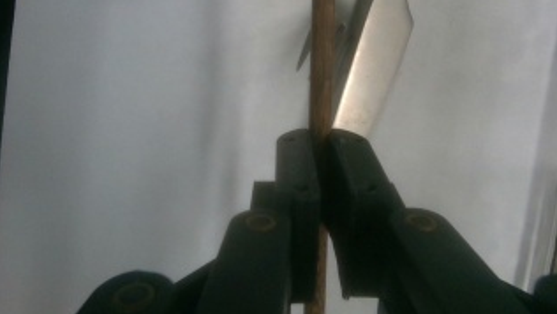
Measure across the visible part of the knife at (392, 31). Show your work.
Real span ≈ 1.9 cm
Edges: (366, 22), (409, 37)
Apparent span = √((409 - 366)² + (37 - 22)²) = 46 px
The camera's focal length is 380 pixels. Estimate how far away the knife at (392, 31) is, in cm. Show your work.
Depth = focal length × real span / apparent span = 380 × 1.9 / 46 = 15.7 cm
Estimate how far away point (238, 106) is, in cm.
15.7
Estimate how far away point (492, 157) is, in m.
0.195
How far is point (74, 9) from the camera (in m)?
0.138
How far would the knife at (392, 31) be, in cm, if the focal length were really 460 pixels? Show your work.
Depth = focal length × real span / apparent span = 460 × 1.9 / 46 = 19.0 cm
